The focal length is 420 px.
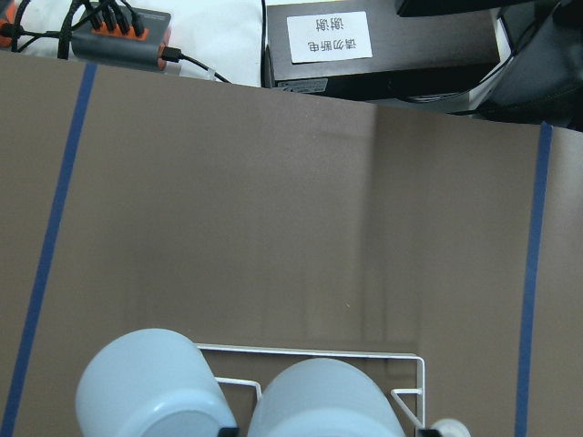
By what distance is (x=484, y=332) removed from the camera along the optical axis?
34.6 cm

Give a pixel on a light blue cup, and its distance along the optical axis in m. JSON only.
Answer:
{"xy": [319, 401], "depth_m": 0.147}

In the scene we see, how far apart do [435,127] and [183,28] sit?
309 millimetres

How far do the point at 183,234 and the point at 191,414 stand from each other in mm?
185

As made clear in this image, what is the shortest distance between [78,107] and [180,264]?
0.161 metres

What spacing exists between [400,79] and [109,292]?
0.339 m

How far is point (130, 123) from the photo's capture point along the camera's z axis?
1.178 feet

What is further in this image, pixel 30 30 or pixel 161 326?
pixel 30 30

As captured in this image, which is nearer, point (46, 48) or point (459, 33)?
point (459, 33)

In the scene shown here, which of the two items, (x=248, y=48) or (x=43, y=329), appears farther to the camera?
(x=248, y=48)

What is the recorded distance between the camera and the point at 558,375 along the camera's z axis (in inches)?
13.53

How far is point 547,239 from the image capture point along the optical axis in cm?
35.9

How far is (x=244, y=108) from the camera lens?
1.196 ft

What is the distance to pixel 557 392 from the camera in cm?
34.2

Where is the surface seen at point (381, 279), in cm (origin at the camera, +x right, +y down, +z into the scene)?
(7.3, 5.2, 34.9)

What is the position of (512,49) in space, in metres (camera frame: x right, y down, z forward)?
(0.256, -0.195, 0.489)

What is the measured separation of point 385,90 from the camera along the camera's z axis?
446 mm

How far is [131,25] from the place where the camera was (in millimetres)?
438
